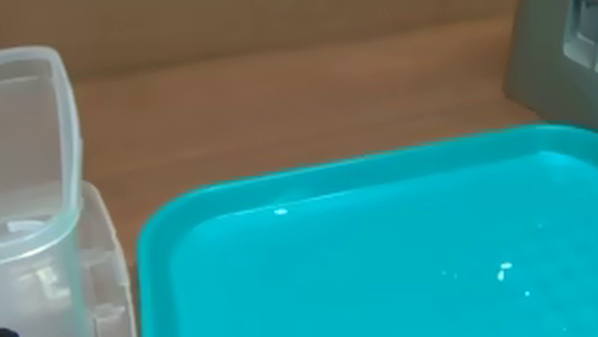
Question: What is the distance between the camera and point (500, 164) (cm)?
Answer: approximately 44.7 centimeters

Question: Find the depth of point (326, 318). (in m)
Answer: approximately 0.344 meters

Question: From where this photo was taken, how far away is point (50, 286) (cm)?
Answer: approximately 26.5 centimeters

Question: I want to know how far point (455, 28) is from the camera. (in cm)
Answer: approximately 65.4 centimeters

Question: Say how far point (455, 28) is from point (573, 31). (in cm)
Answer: approximately 20.5 centimeters

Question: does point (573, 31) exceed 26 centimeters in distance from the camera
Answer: yes

